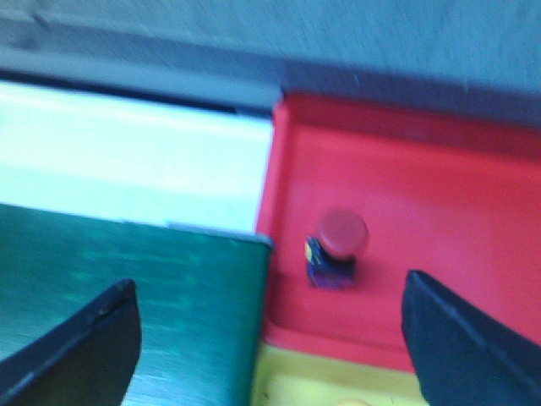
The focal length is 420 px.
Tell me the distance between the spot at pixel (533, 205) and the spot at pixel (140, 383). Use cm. About 39.2 centimeters.
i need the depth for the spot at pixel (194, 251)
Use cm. About 29.3 centimeters.
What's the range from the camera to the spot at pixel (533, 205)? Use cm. About 41.8 centimeters.
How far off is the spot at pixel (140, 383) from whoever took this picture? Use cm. About 24.9 centimeters.
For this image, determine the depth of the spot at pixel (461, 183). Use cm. About 42.6 centimeters.
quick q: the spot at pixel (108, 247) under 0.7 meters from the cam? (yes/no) Yes.
